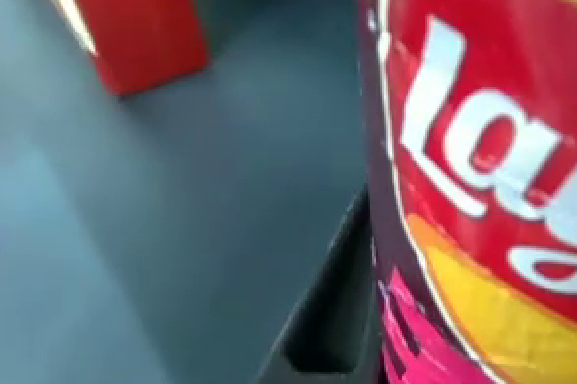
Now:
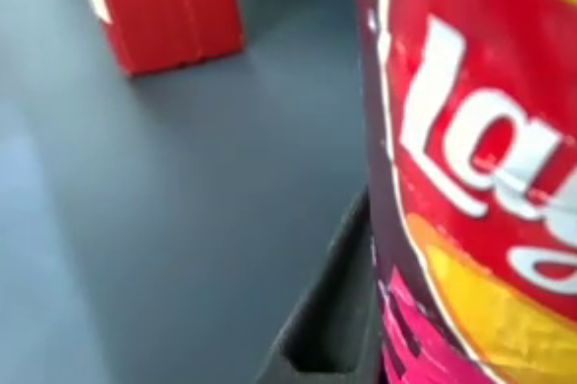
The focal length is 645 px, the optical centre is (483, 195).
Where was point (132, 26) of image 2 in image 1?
[114, 52]
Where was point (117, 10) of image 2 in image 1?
[100, 42]
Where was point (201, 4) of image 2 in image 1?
[170, 27]
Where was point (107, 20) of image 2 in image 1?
[93, 52]
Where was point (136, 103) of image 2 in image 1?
[125, 116]
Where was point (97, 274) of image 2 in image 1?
[115, 256]
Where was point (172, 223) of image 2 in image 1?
[170, 209]
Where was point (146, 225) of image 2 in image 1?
[149, 213]
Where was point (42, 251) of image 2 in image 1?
[67, 243]
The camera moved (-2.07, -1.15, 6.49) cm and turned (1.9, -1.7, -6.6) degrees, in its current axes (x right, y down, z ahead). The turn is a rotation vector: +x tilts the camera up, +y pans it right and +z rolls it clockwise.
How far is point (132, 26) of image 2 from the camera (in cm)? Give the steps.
Match in image 1: (114, 52)
Lens distortion: small
With the camera's turn undone = (114, 52) rotated by (-1.9, 1.7, 6.6) degrees = (159, 37)
Shift in x = 159 - 132 = 27 px
Pixels from centre = 159 - 483 = -324 px
Depth = (focal length * move right - pixels from centre * move ahead) / shift = (645 * (-2.07) - (-324) * 6.49) / 27 = (-1335.15 - (-2102.76)) / 27 = 767.61 / 27 = 28.4 cm
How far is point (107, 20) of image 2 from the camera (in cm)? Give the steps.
Match in image 1: (93, 52)
Lens distortion: small
With the camera's turn undone = (93, 52) rotated by (-1.9, 1.7, 6.6) degrees = (139, 35)
Shift in x = 139 - 107 = 32 px
Pixels from centre = 139 - 483 = -344 px
Depth = (focal length * move right - pixels from centre * move ahead) / shift = (645 * (-2.07) - (-344) * 6.49) / 32 = (-1335.15 - (-2232.56)) / 32 = 897.41 / 32 = 28.0 cm
